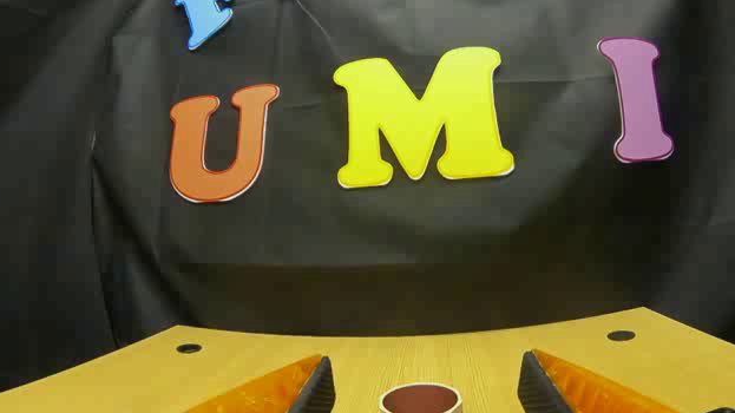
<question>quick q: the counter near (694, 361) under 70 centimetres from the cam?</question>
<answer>Yes</answer>
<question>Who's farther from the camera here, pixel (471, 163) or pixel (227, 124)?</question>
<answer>Pixel (227, 124)</answer>
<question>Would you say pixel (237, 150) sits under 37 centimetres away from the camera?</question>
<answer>No</answer>
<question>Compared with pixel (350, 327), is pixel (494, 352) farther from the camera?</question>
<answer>No</answer>
